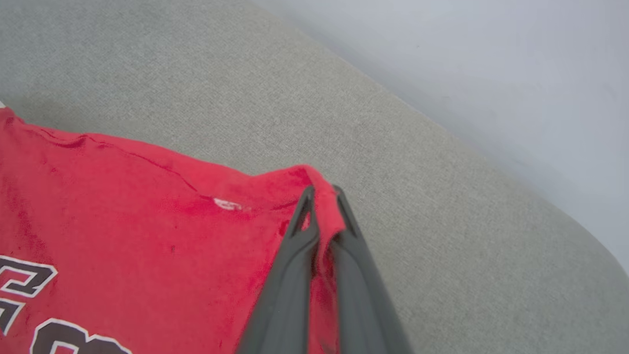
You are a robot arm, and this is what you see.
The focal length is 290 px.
which farther the surface at (x=226, y=59) vs the surface at (x=58, y=345) = the surface at (x=226, y=59)
line length the surface at (x=393, y=270) to the surface at (x=403, y=84) = 0.376 meters
the surface at (x=112, y=67) vs the surface at (x=403, y=84) farther = the surface at (x=403, y=84)
the surface at (x=196, y=274) distance from viewpoint = 0.205 meters
the surface at (x=499, y=262) distance to camera = 0.290 meters
estimated depth of the surface at (x=393, y=270) = 0.265 meters
